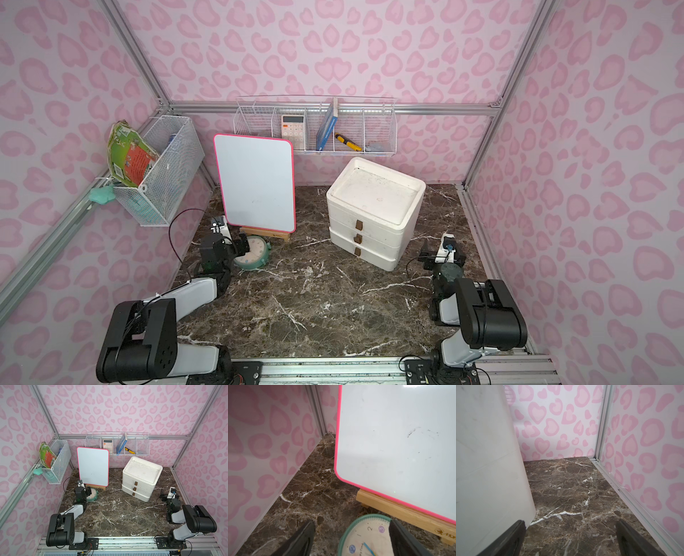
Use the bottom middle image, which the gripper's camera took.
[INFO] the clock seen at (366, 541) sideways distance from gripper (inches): 1 right
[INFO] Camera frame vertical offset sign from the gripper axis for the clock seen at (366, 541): down
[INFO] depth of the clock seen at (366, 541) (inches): 6
